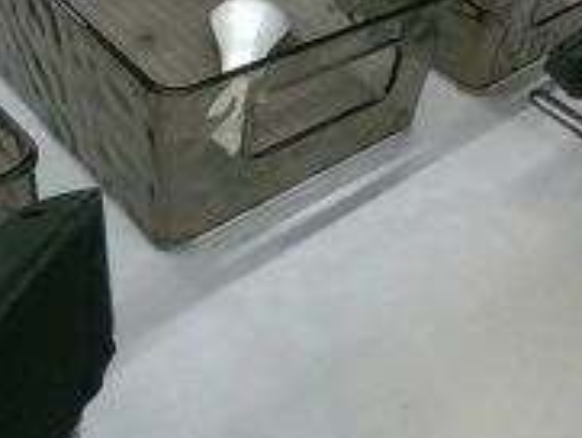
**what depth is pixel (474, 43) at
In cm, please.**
35.6 centimetres

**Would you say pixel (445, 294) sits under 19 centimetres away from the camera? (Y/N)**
N

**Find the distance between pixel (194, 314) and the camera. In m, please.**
0.255 metres

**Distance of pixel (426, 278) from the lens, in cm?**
27.9 centimetres

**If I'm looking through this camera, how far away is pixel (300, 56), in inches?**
9.6 inches

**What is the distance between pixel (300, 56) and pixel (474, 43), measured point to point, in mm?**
149 millimetres

